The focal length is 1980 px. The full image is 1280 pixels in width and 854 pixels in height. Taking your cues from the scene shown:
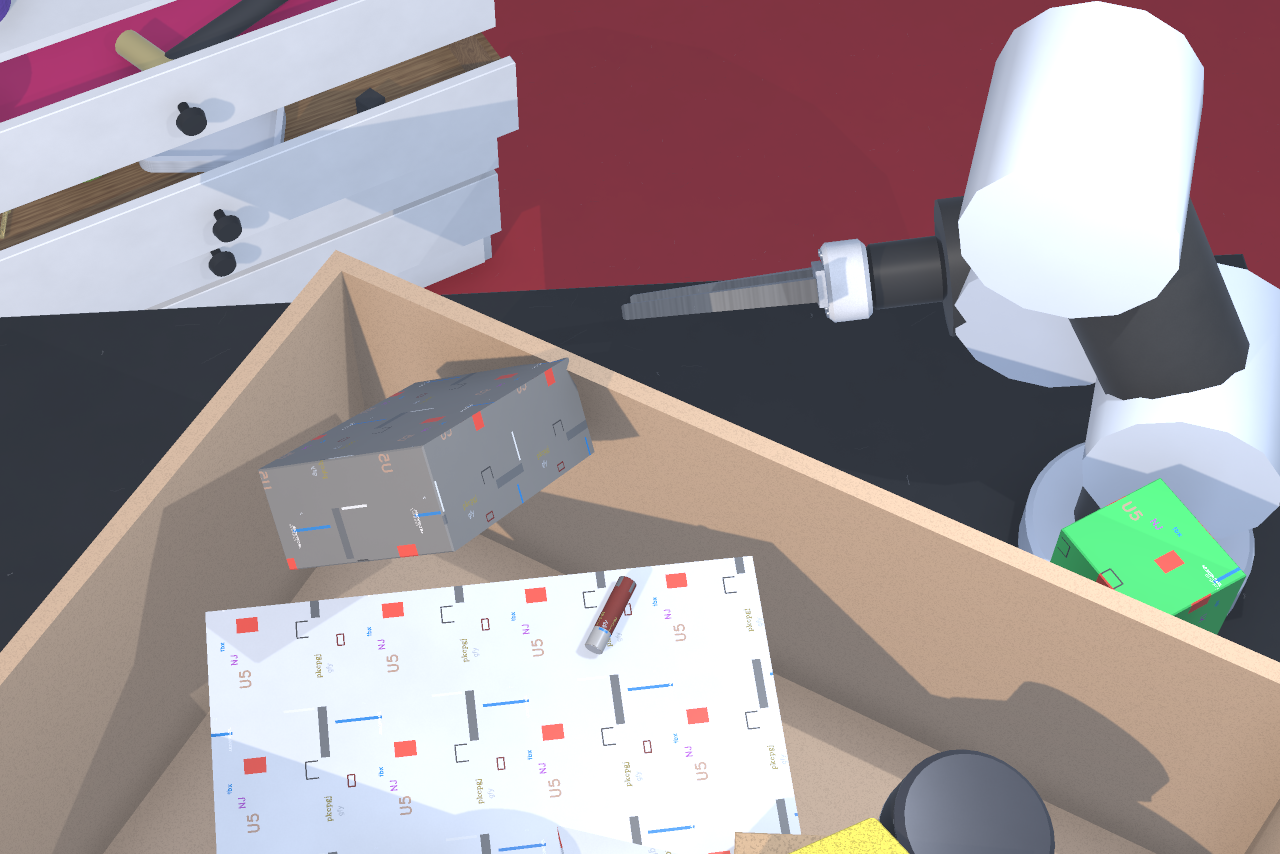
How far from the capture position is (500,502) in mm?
1008

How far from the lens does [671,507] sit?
1133 mm

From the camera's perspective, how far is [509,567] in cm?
126.0

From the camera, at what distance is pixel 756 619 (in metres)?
1.075

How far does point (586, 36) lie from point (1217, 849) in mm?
1654

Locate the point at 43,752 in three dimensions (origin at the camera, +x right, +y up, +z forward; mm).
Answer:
(-310, -169, 1029)

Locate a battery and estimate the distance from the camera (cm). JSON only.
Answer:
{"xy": [610, 615], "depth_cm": 105.9}

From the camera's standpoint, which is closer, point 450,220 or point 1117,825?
point 1117,825

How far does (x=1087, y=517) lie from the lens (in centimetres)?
106.0

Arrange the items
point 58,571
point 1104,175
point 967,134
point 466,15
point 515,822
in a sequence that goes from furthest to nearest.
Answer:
1. point 967,134
2. point 466,15
3. point 58,571
4. point 515,822
5. point 1104,175

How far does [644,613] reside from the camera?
107.2 cm

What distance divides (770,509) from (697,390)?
0.276 meters

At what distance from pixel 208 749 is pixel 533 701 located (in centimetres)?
24.8

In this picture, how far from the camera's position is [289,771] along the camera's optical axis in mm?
1020

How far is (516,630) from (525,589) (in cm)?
2.4

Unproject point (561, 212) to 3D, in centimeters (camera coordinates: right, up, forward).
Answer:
(-9.4, 25.6, 236.5)

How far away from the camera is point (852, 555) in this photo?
107.7cm

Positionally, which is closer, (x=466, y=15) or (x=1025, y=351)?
(x=1025, y=351)
